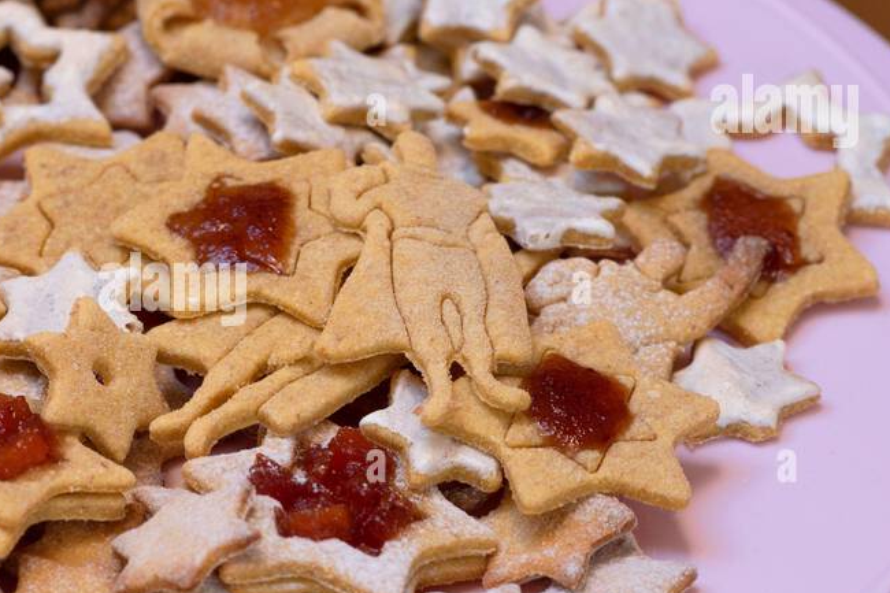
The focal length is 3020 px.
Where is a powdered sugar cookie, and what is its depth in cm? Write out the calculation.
Position in the image: (748, 386)
Opposite edges: (688, 366), (812, 406)
Size in the image = sqrt((812 - 688)**2 + (406 - 366)**2) = 130 px
Actual size ~ 2.5 cm
Depth = focal length * actual size / size in the image = 3020 * 2.5 / 130 = 58.1 cm
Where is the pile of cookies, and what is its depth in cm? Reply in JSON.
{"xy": [134, 282], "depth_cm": 58.6}
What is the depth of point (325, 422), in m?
0.570
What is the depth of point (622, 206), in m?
0.616
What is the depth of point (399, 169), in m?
0.605
